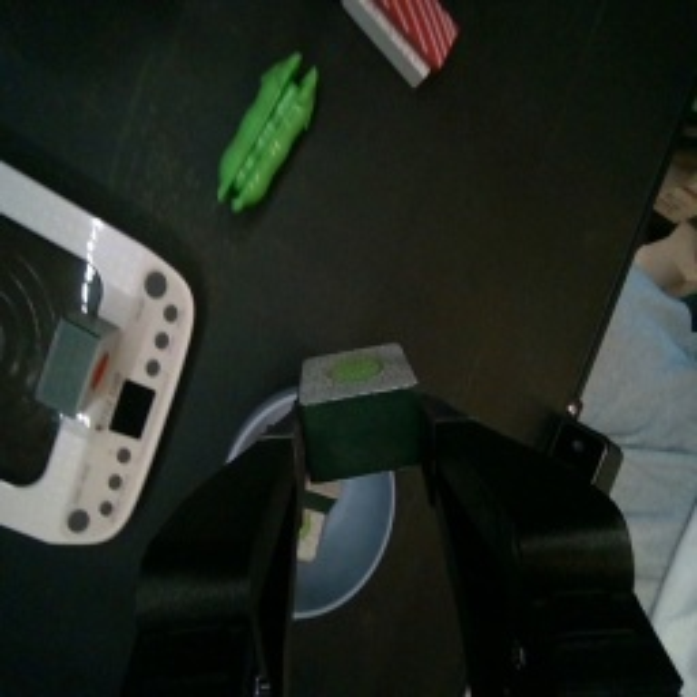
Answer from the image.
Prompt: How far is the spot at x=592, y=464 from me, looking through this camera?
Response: 34.3cm

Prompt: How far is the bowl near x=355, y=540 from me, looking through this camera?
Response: 31.2cm

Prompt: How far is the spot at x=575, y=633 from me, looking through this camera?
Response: 6.9cm

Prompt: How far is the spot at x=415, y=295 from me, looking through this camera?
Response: 33.7cm

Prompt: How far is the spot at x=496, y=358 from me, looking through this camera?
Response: 36.0cm

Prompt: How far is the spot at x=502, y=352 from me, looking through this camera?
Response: 36.1cm

